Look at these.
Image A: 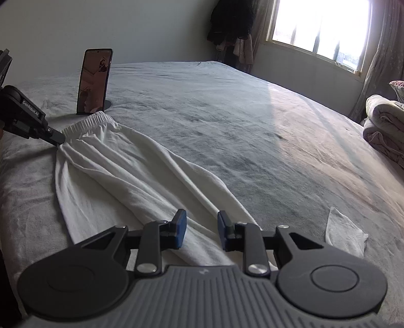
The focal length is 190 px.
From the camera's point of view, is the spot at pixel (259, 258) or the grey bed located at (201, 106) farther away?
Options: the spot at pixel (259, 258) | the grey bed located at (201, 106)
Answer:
the grey bed located at (201, 106)
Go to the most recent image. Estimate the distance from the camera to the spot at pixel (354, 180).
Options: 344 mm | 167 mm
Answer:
344 mm
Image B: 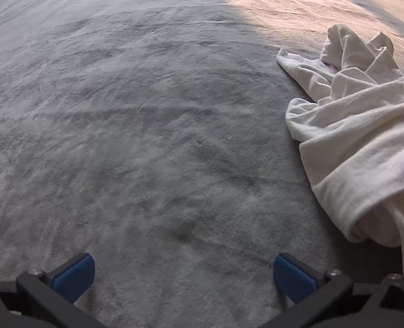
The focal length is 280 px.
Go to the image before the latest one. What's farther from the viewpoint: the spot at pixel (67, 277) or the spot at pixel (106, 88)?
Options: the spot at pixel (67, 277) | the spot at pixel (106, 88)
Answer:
the spot at pixel (106, 88)
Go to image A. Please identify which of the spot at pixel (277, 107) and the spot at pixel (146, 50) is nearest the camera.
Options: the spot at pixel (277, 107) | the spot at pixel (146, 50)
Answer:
the spot at pixel (277, 107)
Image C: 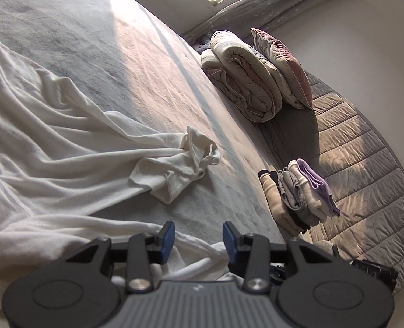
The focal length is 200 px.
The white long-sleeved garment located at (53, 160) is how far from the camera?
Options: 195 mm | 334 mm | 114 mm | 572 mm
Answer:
114 mm
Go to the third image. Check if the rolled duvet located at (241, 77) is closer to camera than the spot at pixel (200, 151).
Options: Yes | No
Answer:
No
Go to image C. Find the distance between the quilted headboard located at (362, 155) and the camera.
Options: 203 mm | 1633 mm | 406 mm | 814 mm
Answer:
814 mm
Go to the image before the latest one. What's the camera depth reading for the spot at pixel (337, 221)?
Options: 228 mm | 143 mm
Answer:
143 mm
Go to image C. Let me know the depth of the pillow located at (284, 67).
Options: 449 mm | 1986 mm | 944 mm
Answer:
944 mm
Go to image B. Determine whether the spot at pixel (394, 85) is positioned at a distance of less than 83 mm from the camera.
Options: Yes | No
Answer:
No
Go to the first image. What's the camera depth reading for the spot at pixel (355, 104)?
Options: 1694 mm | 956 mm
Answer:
1694 mm
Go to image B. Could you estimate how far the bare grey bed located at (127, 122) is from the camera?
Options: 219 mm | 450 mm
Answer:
219 mm
